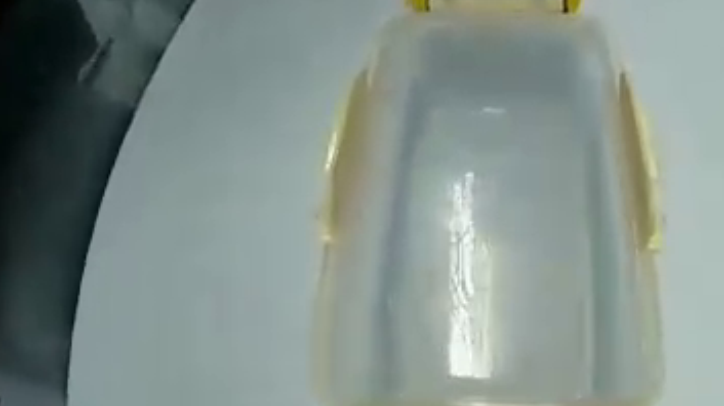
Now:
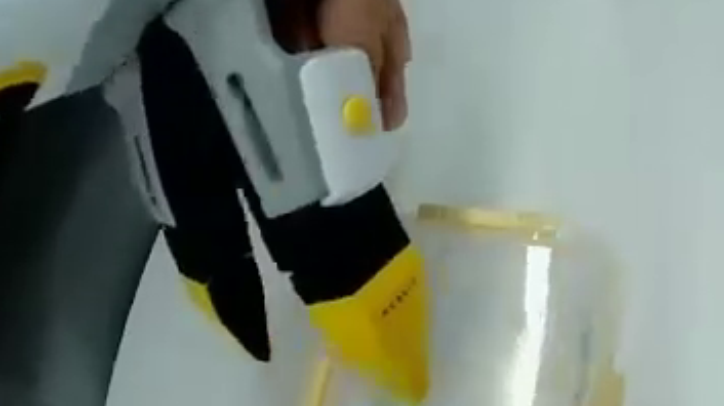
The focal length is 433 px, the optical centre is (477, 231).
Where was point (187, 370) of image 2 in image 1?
[169, 239]
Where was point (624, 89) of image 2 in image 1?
out of view
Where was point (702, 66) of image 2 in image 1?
out of view
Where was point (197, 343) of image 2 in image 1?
[179, 209]
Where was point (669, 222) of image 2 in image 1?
[630, 40]
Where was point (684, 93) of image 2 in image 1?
out of view
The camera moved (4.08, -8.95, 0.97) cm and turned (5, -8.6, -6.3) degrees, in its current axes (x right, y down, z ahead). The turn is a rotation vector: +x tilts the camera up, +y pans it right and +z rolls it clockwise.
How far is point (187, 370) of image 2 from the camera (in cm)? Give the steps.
Match in image 1: (169, 239)
Lens distortion: too large to triangulate
Depth by eye ≈ 23.8 cm
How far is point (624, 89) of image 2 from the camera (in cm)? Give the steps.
Match in image 1: out of view, so can't triangulate
Depth by eye ≈ 30.2 cm
